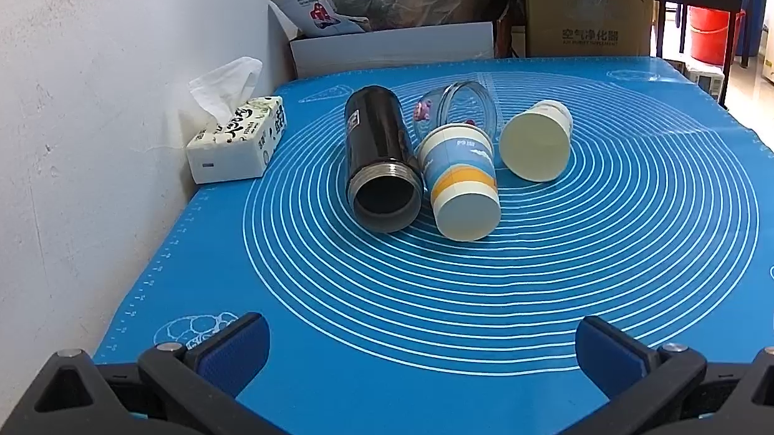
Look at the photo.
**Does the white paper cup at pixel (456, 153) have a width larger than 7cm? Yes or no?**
No.

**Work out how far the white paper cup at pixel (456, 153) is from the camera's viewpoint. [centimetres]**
38.3cm.

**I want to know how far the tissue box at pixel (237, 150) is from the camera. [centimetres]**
48.5cm.

